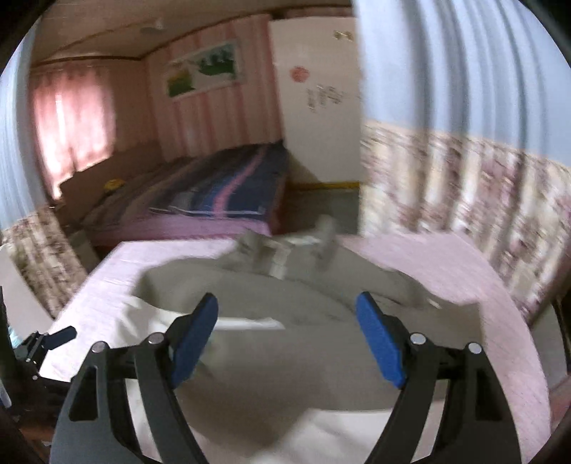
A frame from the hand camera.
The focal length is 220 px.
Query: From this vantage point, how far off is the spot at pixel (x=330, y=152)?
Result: Its depth is about 92.8 inches.
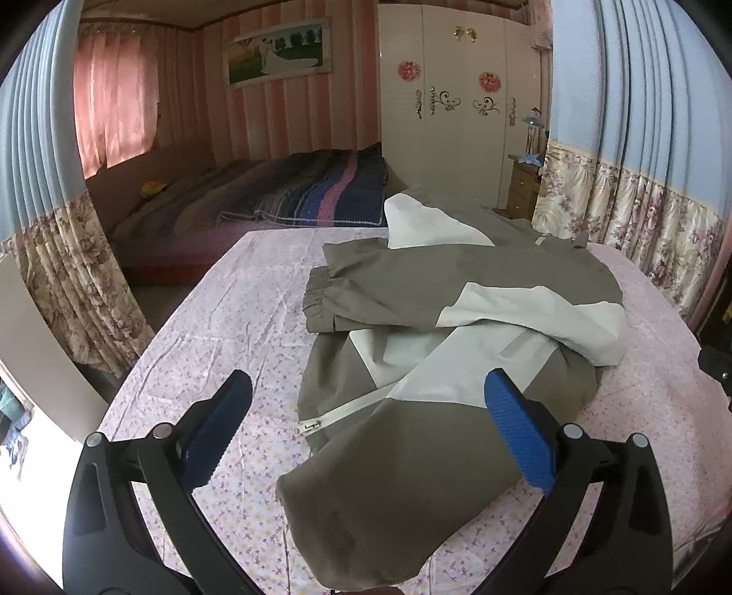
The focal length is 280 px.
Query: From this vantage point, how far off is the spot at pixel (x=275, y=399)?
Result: Its depth is about 11.0 inches.
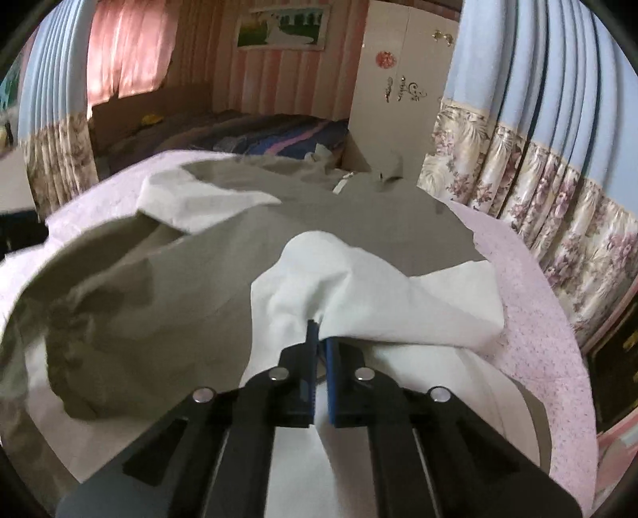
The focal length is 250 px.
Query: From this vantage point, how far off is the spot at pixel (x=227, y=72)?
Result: Its depth is about 100.4 inches.
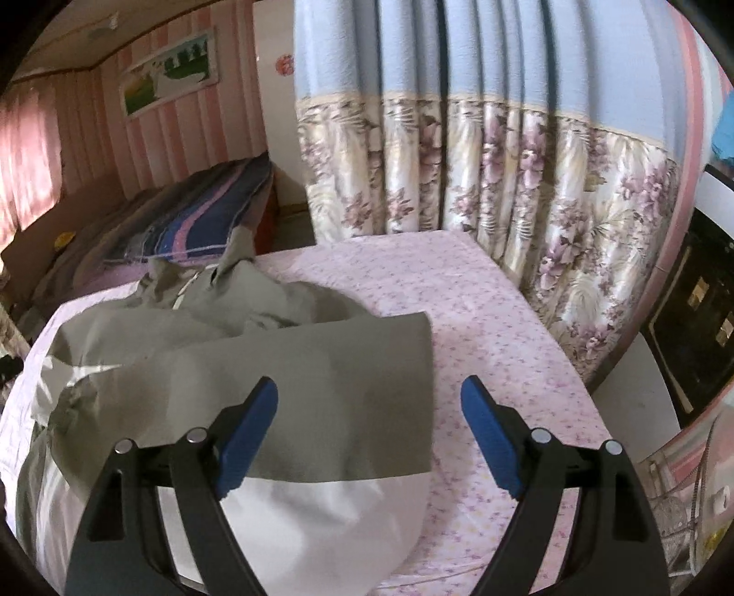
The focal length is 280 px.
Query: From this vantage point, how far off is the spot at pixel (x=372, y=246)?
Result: Its depth is about 16.6 inches.
